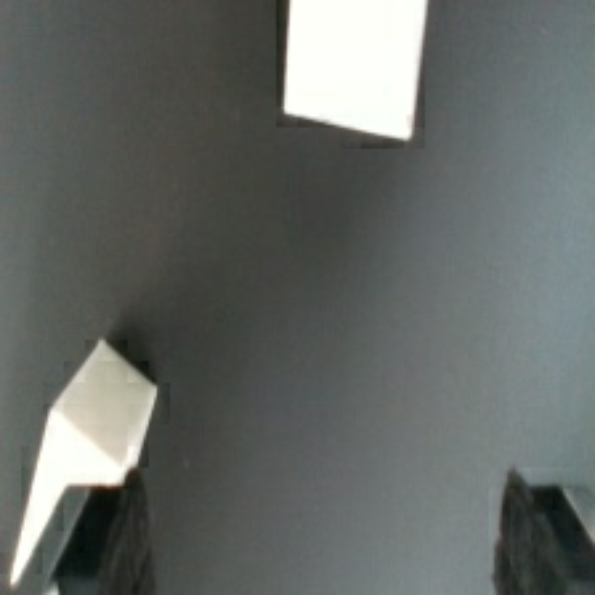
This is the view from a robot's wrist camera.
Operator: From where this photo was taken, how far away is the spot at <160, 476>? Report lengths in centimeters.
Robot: The depth is 15.0 cm.
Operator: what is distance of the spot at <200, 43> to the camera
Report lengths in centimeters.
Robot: 12.5 cm from the camera.
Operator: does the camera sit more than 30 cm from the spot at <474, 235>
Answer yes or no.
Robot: no
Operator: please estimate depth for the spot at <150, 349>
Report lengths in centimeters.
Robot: Depth: 14.2 cm.
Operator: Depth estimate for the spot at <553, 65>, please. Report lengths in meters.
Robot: Looks like 0.125 m.
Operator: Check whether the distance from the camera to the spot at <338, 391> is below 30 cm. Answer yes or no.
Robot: yes
